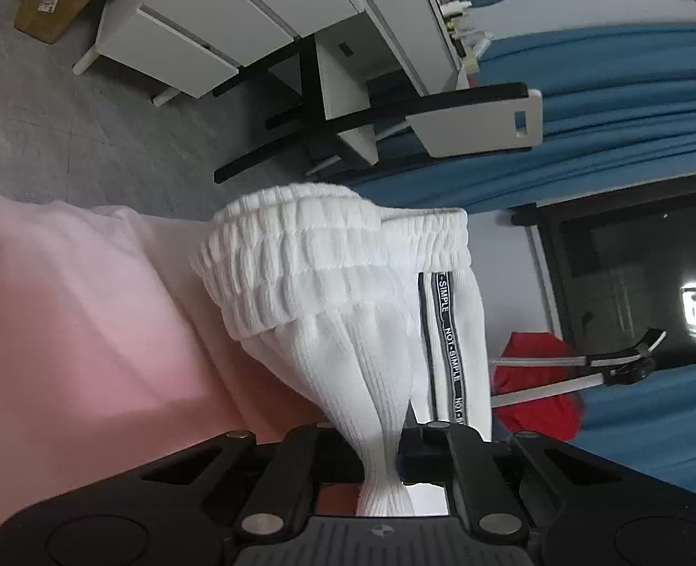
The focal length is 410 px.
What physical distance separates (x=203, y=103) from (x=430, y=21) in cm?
78.0

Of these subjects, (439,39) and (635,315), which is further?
(635,315)

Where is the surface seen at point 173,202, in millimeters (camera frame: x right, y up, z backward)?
(-496, 230, -1064)

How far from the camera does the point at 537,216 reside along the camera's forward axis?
67.35 inches

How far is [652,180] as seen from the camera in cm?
155.8

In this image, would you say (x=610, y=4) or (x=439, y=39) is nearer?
(x=439, y=39)

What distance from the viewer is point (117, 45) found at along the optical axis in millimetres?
746

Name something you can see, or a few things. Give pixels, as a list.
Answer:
- pink bed cover [63,321]
- dark window [674,266]

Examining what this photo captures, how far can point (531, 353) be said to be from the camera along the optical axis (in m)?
1.340

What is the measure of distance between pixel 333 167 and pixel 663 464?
2040mm

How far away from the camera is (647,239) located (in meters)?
1.576

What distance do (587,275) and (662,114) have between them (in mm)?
961

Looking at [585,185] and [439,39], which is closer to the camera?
[439,39]

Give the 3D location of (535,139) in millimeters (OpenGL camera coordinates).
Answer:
(614, 490, -1202)

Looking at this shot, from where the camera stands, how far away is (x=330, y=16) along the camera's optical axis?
0.852m

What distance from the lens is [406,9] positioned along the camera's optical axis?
0.866 meters

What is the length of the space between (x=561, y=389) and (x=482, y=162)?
1.118 meters

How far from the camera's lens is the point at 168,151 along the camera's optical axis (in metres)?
1.066
